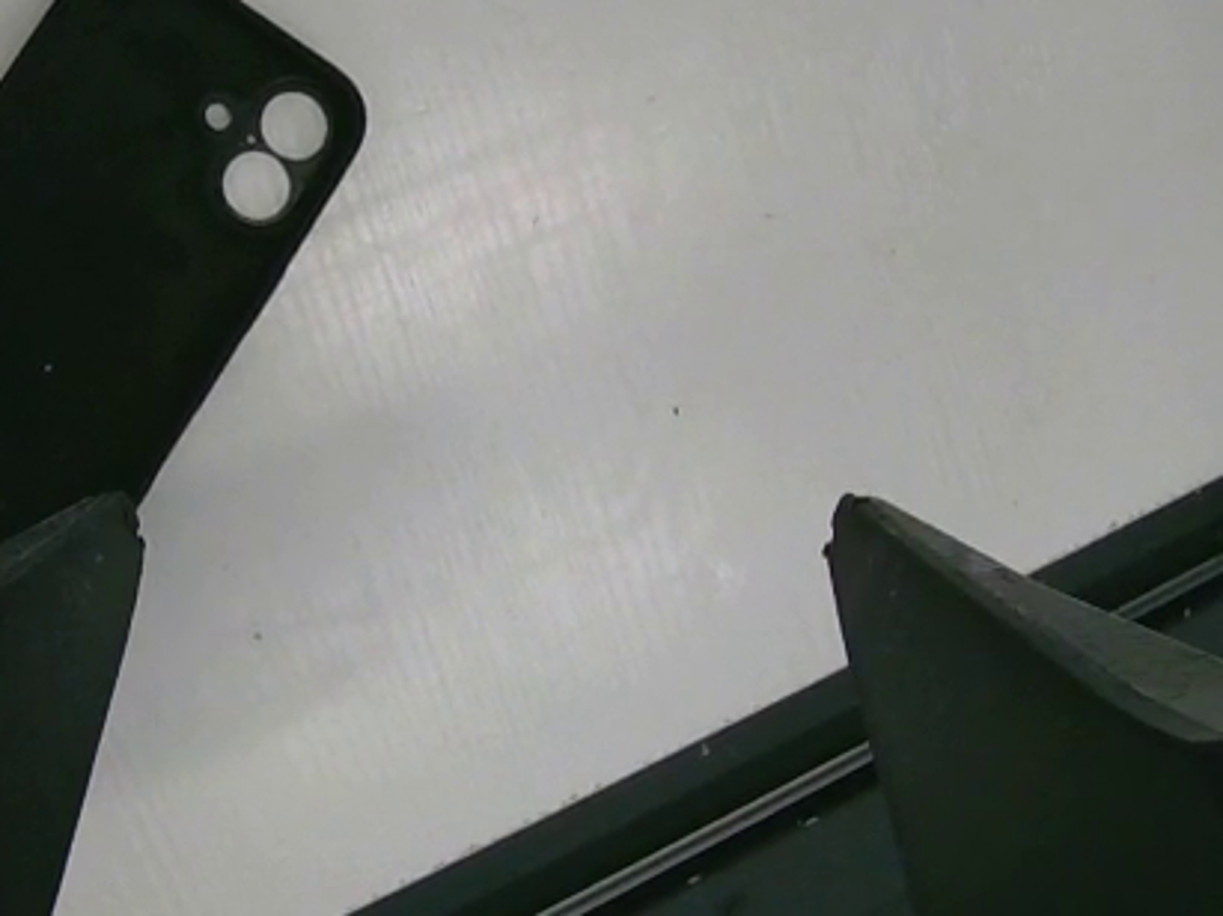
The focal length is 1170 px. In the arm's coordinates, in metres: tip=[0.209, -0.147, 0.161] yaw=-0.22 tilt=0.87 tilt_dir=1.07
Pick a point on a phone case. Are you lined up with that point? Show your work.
Phone case: pixel (66, 292)
Spot straight below the gripper: (304, 422)
Offset right in the image ~ -0.055 m
Offset up in the image ~ 0.032 m
Image right, in the arm's axes = (cos(yaw), sin(yaw)) = (cos(-0.22), sin(-0.22)) = (0.976, -0.218)
Image up, in the arm's axes = (-sin(yaw), cos(yaw)) = (0.218, 0.976)
Move = offset right * image right + offset up * image up = -0.055 * (0.976, -0.218) + 0.032 * (0.218, 0.976) = (-0.047, 0.043) m
Goal = tip + move = (0.209, -0.147) + (-0.047, 0.043) = (0.162, -0.104) m
Distance to move = sqrt((-0.047)**2 + 0.043**2) = 0.064 m
Lined up (within 0.02 m)? 0.064 >= 0.02, so no
